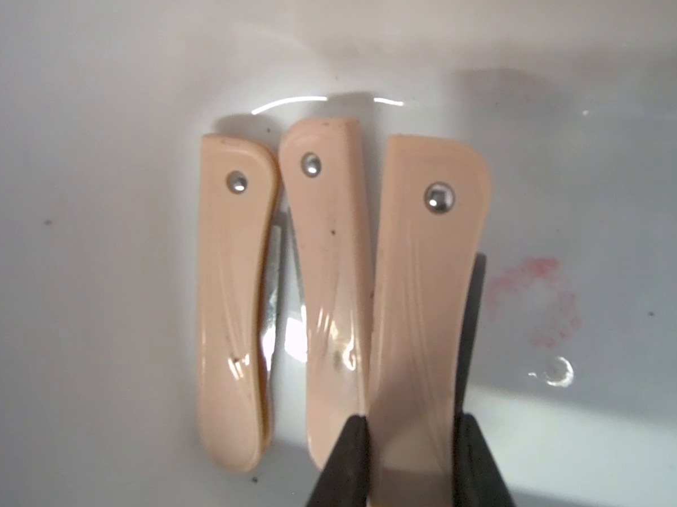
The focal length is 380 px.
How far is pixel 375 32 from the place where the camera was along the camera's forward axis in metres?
0.09

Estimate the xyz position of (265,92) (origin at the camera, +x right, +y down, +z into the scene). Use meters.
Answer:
(-0.019, -0.041, 0.104)

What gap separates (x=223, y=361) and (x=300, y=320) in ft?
0.08

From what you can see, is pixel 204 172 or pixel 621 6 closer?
pixel 621 6

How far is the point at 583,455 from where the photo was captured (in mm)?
104

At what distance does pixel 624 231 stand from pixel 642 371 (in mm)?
37

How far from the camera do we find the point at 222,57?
10.2 cm

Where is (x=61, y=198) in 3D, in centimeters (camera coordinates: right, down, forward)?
(-5.6, -1.1, 8.8)

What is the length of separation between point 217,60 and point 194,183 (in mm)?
32

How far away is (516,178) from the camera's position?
9.0cm

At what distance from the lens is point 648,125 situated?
77 mm

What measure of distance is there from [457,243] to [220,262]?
0.07 metres

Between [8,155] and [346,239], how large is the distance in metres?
0.06

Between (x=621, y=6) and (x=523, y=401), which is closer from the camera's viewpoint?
(x=621, y=6)

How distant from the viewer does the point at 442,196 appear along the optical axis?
7.2 cm

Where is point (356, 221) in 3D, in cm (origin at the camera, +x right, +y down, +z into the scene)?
(0.5, -0.8, 9.6)

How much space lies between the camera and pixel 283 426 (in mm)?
137

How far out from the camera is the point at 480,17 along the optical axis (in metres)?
0.08

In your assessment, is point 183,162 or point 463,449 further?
point 183,162

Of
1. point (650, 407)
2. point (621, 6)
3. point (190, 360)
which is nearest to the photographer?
point (621, 6)

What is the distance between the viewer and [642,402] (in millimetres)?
95

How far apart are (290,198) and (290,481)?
0.321 feet

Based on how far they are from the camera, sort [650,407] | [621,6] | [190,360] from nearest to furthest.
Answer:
1. [621,6]
2. [650,407]
3. [190,360]
